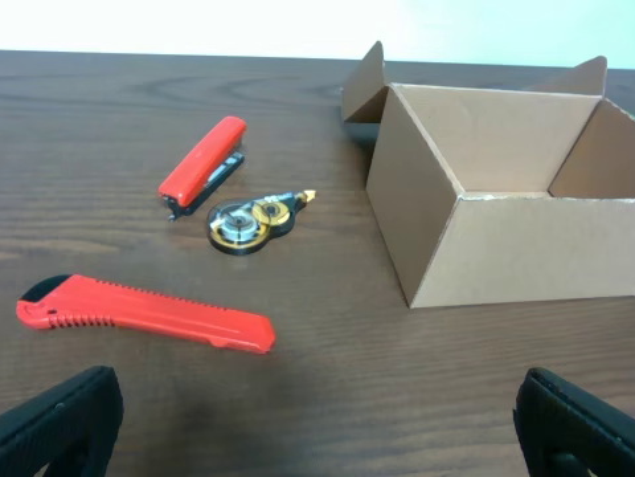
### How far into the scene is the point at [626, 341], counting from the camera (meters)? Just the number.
0.297

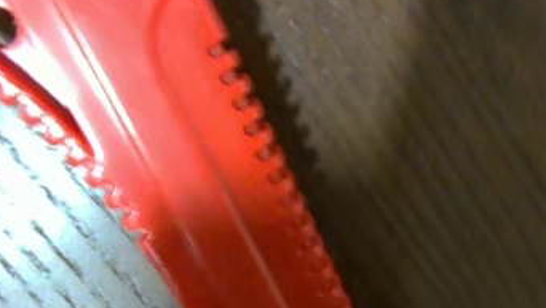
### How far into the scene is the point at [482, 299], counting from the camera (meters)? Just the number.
0.098

